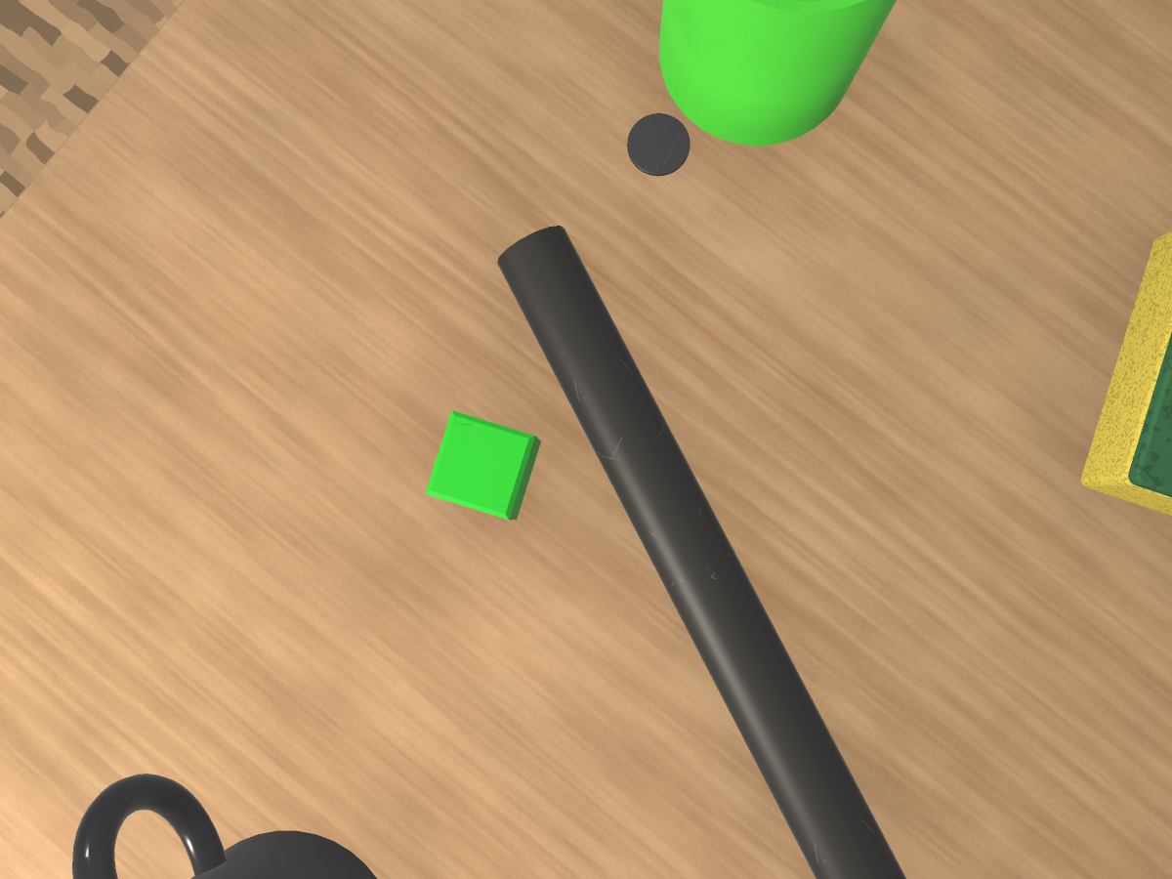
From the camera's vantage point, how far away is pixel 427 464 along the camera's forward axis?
0.34 m

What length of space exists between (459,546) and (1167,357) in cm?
22.8

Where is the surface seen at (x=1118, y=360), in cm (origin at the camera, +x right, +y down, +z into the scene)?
(17.6, -2.6, 32.8)

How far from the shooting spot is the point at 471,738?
12.94 inches

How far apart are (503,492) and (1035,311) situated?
0.618 feet

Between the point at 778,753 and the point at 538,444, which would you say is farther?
the point at 538,444

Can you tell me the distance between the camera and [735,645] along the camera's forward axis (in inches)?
11.94

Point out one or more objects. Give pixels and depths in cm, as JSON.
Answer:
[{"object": "block", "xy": [483, 466], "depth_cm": 30.8}]

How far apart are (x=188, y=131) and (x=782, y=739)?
285 millimetres

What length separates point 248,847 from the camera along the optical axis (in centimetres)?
31.5

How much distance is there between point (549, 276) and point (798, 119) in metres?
0.10

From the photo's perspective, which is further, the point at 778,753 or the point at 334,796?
the point at 334,796

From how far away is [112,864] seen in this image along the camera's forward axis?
253 mm

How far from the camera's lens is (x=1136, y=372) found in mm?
313

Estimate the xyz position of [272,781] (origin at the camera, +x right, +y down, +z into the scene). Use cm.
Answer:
(-10.4, 11.4, 33.0)

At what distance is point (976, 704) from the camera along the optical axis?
12.78 inches

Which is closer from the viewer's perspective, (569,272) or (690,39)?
(690,39)

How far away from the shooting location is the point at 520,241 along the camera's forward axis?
0.32 meters
